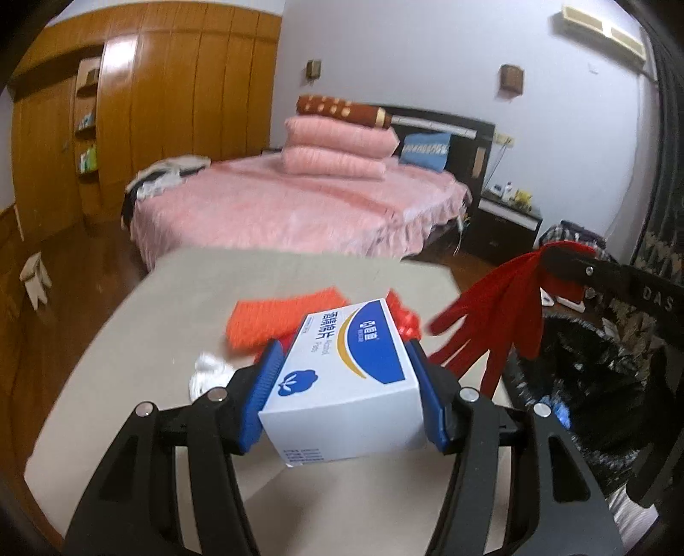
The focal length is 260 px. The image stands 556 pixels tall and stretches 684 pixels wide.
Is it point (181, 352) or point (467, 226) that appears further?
point (467, 226)

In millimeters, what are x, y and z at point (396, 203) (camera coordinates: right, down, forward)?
(228, -342, 1106)

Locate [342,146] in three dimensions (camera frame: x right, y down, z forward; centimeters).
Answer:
(-0.9, -73.0, 129.0)

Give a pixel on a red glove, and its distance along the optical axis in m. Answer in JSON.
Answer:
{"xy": [491, 316], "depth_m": 0.160}

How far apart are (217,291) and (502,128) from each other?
2.26 metres

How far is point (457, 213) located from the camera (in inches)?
62.98

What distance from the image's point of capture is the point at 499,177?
175.7 cm

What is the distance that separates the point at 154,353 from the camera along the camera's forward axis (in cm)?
25.9

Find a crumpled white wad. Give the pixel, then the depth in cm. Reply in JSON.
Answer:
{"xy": [205, 377], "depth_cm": 21.9}

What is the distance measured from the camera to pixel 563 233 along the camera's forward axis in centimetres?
137.3

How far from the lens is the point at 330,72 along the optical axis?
7.440 ft

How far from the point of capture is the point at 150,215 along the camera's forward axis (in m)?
0.89

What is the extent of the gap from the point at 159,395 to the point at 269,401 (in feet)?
0.76

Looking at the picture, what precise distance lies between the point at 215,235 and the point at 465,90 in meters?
2.23

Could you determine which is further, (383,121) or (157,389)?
(383,121)

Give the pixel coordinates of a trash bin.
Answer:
(599, 385)

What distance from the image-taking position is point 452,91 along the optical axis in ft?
5.49

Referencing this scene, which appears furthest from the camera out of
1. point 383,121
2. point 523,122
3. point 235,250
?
point 523,122

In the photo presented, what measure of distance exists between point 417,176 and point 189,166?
159.0 centimetres

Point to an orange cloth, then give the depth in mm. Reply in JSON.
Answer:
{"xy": [278, 321], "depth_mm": 290}

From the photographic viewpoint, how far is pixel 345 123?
1.24m

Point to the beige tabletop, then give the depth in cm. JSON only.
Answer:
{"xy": [128, 364], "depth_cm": 23.3}
